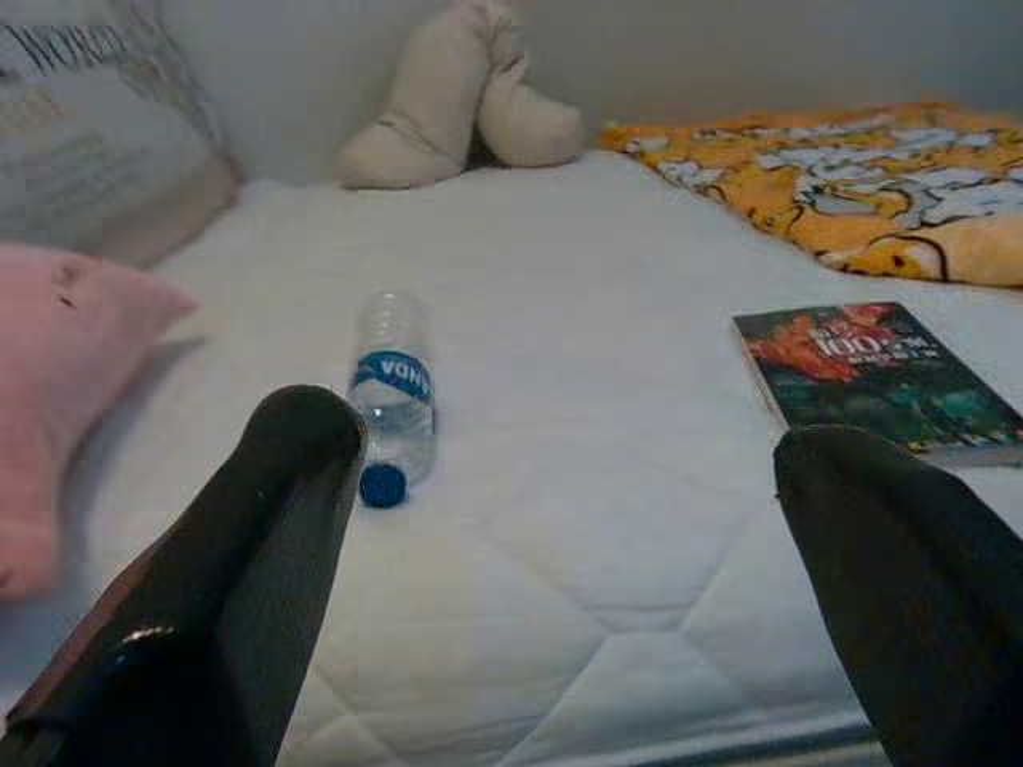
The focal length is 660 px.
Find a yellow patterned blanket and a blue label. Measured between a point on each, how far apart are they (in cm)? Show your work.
Yellow patterned blanket: at (907, 190), depth ≈ 82.8 cm
Blue label: at (392, 368), depth ≈ 46.0 cm
Difference in the image plane ≈ 63.2 cm
Depth difference = 82.8 − 46.0 = 36.8 cm
Straight-line distance = √(difference in the image plane² + depth difference²) = √(63.2² + 36.8²) = 73.1 cm
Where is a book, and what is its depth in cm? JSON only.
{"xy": [860, 366], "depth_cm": 48.2}
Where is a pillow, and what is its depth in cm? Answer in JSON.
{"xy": [83, 318], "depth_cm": 47.2}
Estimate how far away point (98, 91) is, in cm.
92.7
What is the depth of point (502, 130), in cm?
123.7
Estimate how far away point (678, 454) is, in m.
0.426
